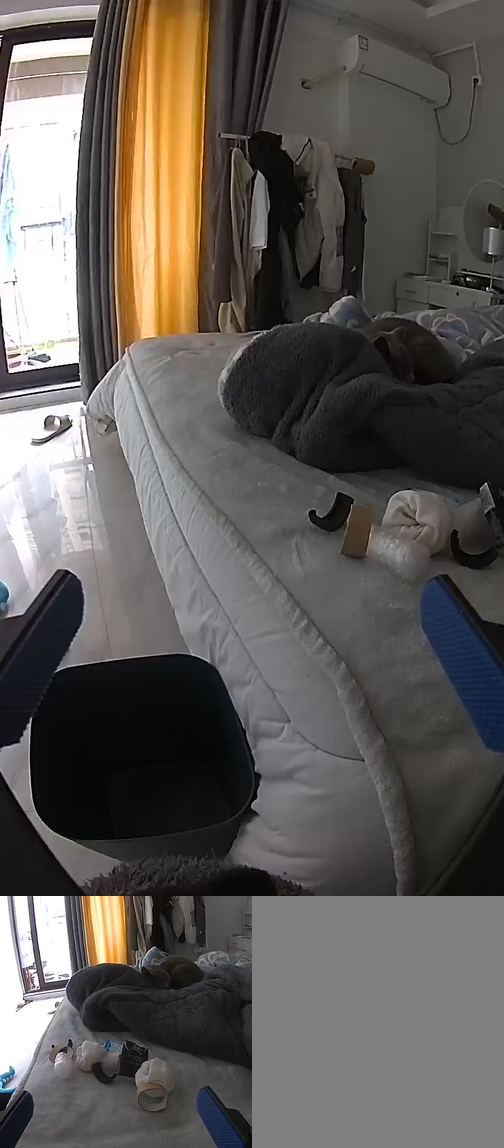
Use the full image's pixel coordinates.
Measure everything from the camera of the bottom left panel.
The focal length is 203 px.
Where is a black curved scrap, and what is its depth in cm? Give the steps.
Position in the image: (104, 1074)
Edges: (91, 1065), (112, 1081)
Apparent size = sqrt((112 - 91)^2 + (1081 - 1065)^2) = 26 px
Physical size ≈ 5.0 cm
Depth = focal length * physical size / apparent size = 203 * 5.0 / 26 = 39.0 cm
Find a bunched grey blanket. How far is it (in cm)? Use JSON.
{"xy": [198, 1019], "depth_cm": 44.2}
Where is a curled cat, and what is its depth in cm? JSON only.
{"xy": [178, 973], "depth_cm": 69.5}
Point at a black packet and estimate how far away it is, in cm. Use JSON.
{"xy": [134, 1061], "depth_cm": 37.4}
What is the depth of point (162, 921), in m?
1.74
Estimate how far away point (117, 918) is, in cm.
189.2
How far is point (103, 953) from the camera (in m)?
2.03
